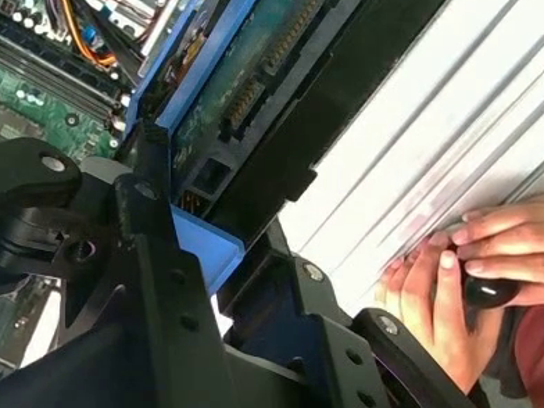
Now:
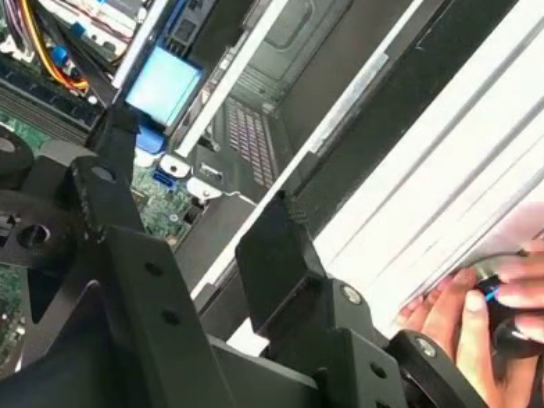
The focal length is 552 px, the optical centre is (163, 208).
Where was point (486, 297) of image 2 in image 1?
[458, 256]
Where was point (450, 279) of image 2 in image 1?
[427, 241]
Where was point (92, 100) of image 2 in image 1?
[114, 76]
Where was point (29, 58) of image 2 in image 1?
[61, 38]
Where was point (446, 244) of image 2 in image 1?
[423, 209]
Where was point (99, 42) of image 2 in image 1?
[120, 25]
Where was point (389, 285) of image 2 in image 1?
[373, 246]
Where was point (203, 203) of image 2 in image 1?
hidden
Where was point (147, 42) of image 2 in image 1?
[170, 18]
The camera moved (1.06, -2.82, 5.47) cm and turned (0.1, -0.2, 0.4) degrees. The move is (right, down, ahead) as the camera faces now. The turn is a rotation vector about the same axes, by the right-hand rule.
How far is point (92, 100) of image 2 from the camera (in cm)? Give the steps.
Same point in image 1: (114, 76)
Lens distortion: small
Without the rotation = (114, 76) rotated by (-0.1, 0.2, -0.4) degrees = (115, 77)
Disparity in x = 115 - 92 = 23 px
Pixels from centre = 115 - 163 = -48 px
Depth = (focal length · move right - pixels from centre · move ahead) / disparity = (552 · 1.06 - (-48) · 5.47) / 23 = (585.12 - (-262.56)) / 23 = 847.68 / 23 = 36.9 cm
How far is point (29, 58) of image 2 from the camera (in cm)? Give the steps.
Same point in image 1: (61, 38)
Lens distortion: small
Without the rotation = (61, 38) rotated by (-0.1, 0.2, -0.4) degrees = (62, 40)
Disparity in x = 62 - 29 = 33 px
Pixels from centre = 62 - 163 = -101 px
Depth = (focal length · move right - pixels from centre · move ahead) / disparity = (552 · 1.06 - (-101) · 5.47) / 33 = (585.12 - (-552.47)) / 33 = 1137.59 / 33 = 34.5 cm
